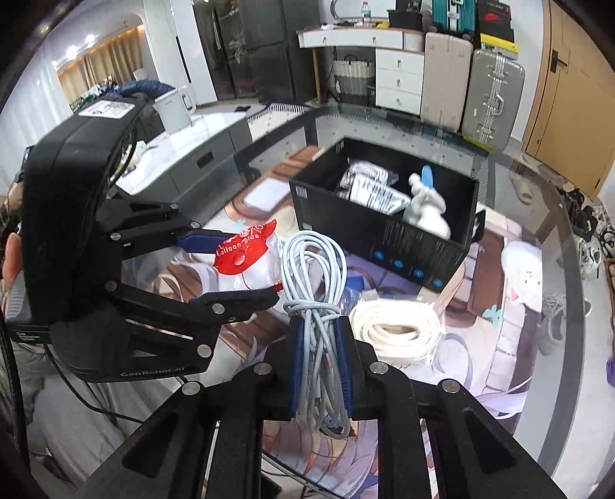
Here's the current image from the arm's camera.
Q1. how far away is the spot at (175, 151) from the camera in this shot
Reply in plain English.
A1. Somewhere near 0.732 meters.

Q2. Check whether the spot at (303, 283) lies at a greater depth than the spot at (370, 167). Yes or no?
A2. No.

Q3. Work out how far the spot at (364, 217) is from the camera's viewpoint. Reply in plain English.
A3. Looks like 0.198 meters.

